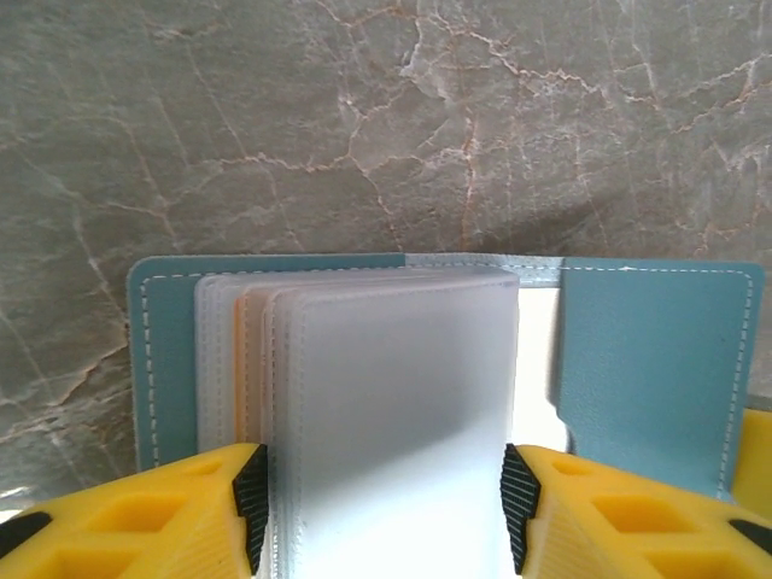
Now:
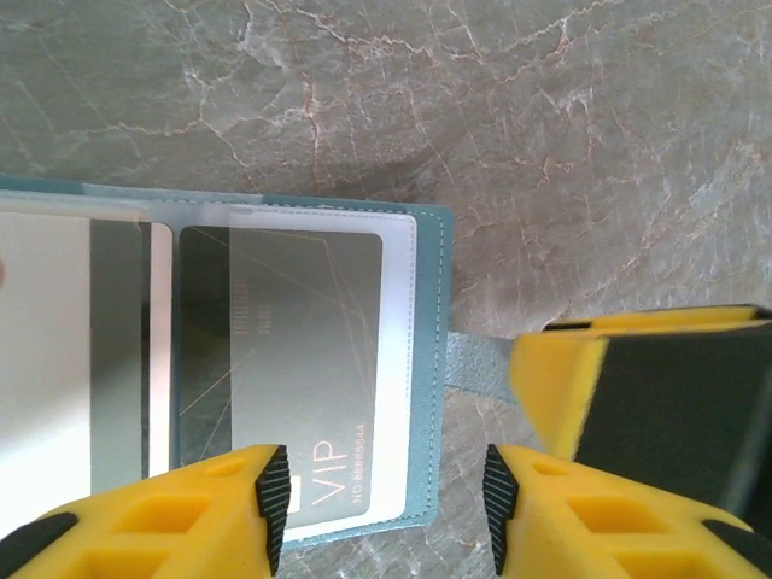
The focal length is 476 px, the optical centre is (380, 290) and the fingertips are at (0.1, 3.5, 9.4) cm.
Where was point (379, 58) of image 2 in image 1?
[550, 95]
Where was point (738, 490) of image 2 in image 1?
out of view
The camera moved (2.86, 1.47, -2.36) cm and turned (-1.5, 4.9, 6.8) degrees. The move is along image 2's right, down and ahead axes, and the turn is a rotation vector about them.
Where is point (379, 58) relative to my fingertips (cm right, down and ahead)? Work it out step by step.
Match in image 1: (550, 95)
Lens distortion: small
With the camera's turn undone = (550, 95) rotated by (1.5, -4.9, -6.8) degrees = (483, 69)
Parallax in x = 483 − 379 = 104 px
Pixels from centre = 483 − 380 = 103 px
Depth = (focal length × move right − pixels from centre × move ahead) / parallax = (476 × 2.86 − 103 × (-2.36)) / 104 = (1361.36 − (-243.08)) / 104 = 1604.44 / 104 = 15.4 cm
Right of the camera = (x − centre x) × depth / focal length = (379 − 380) × 15.4 / 476 = 0.0 cm
Down from the camera = (y − centre y) × depth / focal length = (58 − 290) × 15.4 / 476 = -7.5 cm
From the fingertips = (right, down, depth) − fingertips = (0.0, -7.5, 15.4) − (0.1, 3.5, 9.4) = (-0.1, -11.0, 6.0) cm
Would the fingertips close on that exact spot? no
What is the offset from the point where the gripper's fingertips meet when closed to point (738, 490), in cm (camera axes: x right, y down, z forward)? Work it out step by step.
Match in image 1: out of view, so can't triangulate
Depth ≈ 9.6 cm
Right of the camera = (x − centre x) × depth / focal length = (738 − 380) × 9.6 / 476 = 7.2 cm
Down from the camera = (y − centre y) × depth / focal length = (490 − 290) × 9.6 / 476 = 4.0 cm
From the fingertips = (right, down, depth) − fingertips = (7.2, 4.0, 9.6) − (0.1, 3.5, 9.4) = (7.1, 0.5, 0.2) cm
Would the fingertips close on that exact spot? no
